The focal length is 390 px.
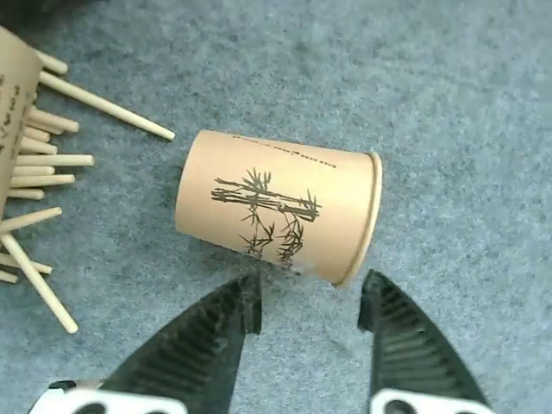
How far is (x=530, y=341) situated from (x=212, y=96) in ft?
0.90

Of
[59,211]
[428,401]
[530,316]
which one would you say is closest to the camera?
[428,401]

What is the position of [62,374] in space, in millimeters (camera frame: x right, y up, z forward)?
(-136, -101, 236)

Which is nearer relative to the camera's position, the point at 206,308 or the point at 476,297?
the point at 206,308

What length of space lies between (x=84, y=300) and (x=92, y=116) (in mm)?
107

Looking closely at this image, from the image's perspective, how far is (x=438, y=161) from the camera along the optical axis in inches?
9.65

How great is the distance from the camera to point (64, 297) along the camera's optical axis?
0.750 ft

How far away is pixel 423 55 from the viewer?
233mm

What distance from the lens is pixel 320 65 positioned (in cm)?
22.6

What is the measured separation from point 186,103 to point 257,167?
8.5cm

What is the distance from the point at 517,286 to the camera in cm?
27.1

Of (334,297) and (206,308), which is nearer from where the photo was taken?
(206,308)

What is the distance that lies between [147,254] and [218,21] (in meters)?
0.14

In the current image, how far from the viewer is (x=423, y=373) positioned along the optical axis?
0.274 feet

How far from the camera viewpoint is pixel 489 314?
27.2 cm

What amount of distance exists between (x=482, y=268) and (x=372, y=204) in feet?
0.51

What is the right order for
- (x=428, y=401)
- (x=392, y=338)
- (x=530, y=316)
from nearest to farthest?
(x=428, y=401)
(x=392, y=338)
(x=530, y=316)

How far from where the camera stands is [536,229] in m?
0.27

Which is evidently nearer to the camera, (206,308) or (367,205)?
(206,308)

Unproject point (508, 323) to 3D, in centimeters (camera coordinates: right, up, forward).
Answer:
(15.6, -8.1, 27.5)

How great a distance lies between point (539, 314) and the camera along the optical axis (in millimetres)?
277

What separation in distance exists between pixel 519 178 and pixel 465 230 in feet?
0.16

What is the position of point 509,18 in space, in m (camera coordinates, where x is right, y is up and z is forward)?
(0.136, 0.115, 0.237)
